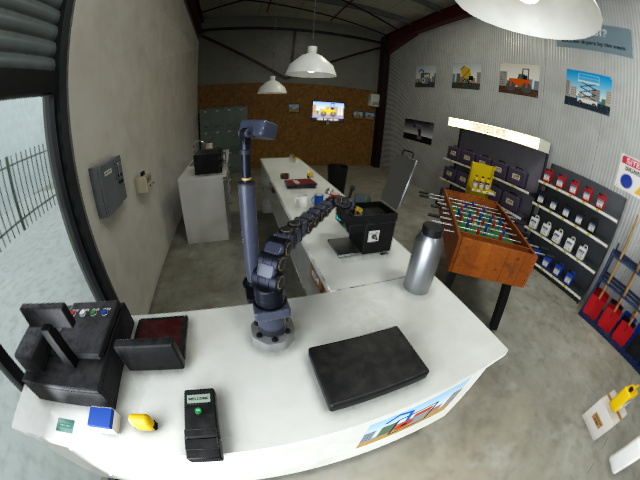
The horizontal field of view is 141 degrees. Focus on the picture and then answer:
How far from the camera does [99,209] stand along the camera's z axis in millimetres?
1312

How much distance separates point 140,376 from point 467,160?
526.2 centimetres

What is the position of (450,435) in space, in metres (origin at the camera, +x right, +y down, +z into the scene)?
(0.872, 1.306, 1.234)

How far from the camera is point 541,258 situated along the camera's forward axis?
312.1cm

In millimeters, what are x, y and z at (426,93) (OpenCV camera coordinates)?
(2618, -3602, 5319)

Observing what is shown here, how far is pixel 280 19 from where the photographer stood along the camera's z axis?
521.1 centimetres

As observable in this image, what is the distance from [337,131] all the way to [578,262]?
6.87 m

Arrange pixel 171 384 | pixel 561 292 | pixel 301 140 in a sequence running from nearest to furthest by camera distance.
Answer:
pixel 171 384, pixel 561 292, pixel 301 140

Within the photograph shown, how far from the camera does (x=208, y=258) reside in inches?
117.11

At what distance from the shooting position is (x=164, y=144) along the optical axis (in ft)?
9.86

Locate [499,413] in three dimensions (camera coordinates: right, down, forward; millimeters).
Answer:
(1341, 1296, 1303)

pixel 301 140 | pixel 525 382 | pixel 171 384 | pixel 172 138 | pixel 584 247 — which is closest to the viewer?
pixel 171 384

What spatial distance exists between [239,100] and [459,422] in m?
7.58

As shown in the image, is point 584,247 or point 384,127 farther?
point 384,127

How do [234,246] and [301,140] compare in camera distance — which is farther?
[301,140]

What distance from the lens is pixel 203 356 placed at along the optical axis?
2.632ft

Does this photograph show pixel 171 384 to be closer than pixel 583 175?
Yes

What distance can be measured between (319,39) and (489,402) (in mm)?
8262

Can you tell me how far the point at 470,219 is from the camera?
7.597 feet

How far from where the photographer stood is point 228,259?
9.803ft

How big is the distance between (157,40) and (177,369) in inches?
139.94

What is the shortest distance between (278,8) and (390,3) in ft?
9.09

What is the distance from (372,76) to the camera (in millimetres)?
6757
